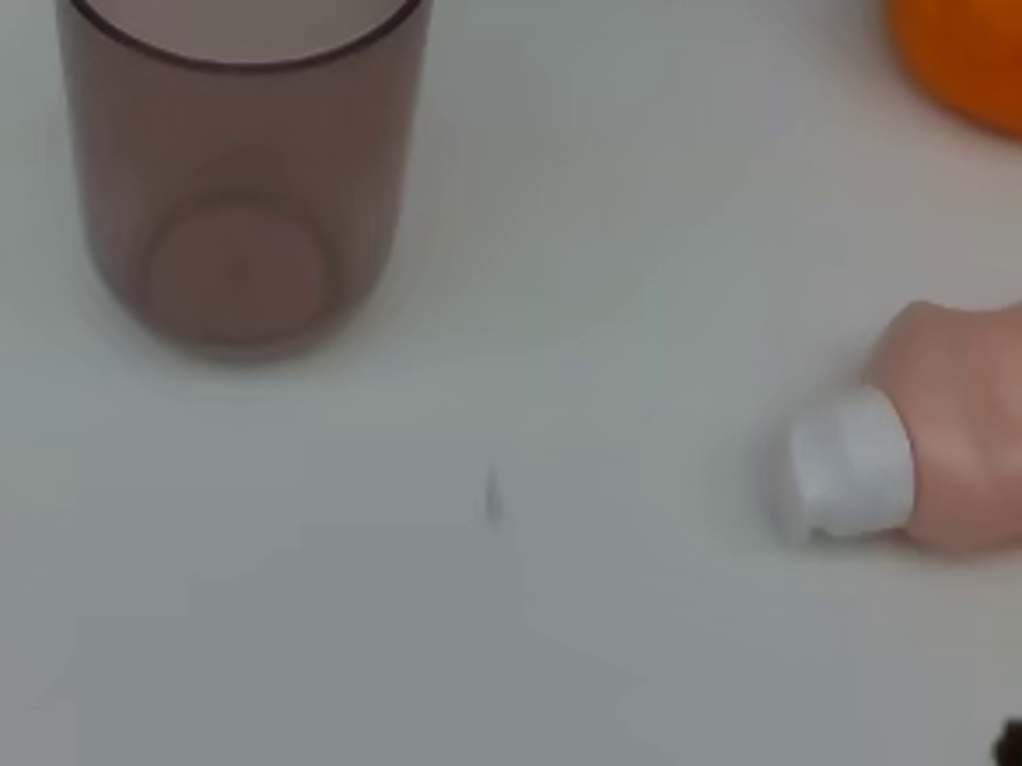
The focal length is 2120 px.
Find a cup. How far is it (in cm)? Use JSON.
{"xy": [243, 82], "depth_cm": 36.0}
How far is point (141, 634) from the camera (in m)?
0.406
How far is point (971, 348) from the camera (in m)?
0.413
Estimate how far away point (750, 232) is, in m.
0.467
